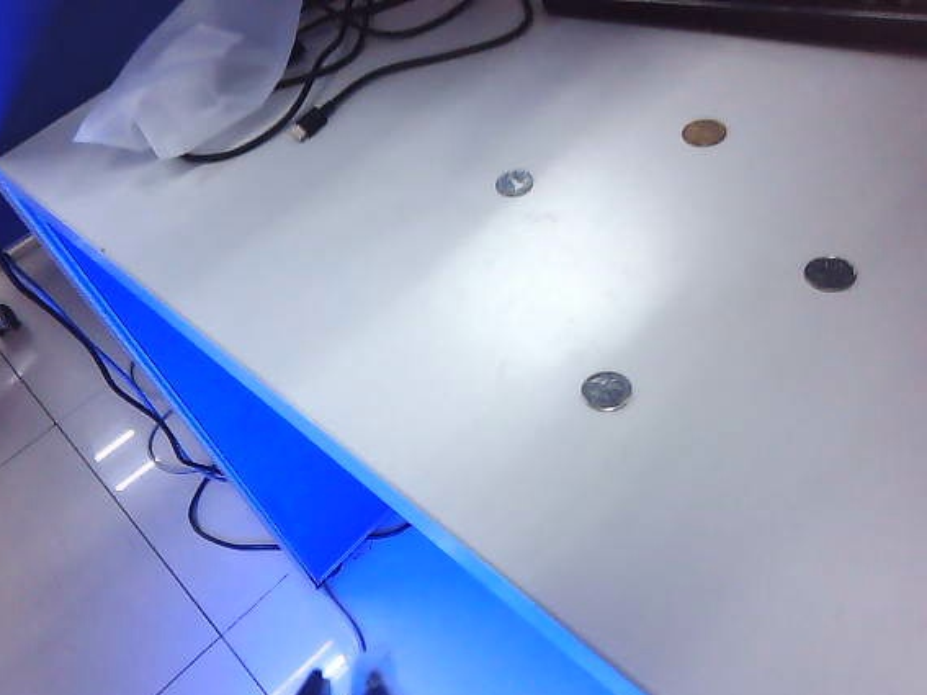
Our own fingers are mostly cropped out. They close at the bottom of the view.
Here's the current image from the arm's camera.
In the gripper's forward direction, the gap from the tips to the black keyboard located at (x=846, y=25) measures 14.0 inches.
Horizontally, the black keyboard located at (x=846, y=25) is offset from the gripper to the right.
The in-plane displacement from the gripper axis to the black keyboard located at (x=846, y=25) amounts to 8.6 inches to the right and 1.7 inches up.
